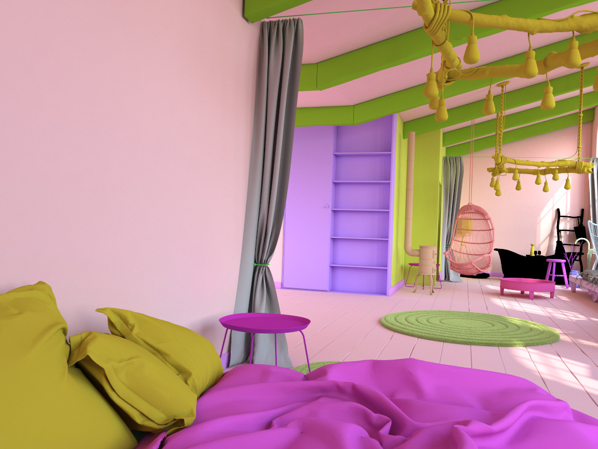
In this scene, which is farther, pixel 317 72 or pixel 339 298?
pixel 339 298

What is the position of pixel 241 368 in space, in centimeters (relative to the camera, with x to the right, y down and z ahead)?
(-27, 65, 244)

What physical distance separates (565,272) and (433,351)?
739 cm

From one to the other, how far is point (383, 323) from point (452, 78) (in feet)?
8.84

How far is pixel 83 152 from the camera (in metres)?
2.37

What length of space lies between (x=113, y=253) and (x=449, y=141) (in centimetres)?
985

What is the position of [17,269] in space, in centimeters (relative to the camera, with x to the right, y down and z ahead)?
(-111, 15, 204)

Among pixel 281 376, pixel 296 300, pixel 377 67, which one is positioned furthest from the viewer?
pixel 296 300

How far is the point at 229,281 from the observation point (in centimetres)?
390

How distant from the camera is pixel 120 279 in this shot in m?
2.65

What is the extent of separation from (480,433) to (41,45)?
218 centimetres

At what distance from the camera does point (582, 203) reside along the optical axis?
1243cm

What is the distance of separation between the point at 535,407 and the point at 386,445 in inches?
26.5

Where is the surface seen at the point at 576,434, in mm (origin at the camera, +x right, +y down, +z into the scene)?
(959, 704, 1793)

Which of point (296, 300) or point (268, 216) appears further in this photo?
point (296, 300)

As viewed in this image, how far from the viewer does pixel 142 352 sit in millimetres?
1923

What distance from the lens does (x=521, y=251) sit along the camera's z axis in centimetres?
1284

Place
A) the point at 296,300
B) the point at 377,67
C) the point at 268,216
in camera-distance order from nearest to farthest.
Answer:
the point at 268,216, the point at 377,67, the point at 296,300

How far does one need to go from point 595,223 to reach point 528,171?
105 inches

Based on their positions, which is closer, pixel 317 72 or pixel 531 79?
pixel 317 72

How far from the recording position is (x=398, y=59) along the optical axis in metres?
5.59

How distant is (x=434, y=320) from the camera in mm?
5940

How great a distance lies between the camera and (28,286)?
189 cm
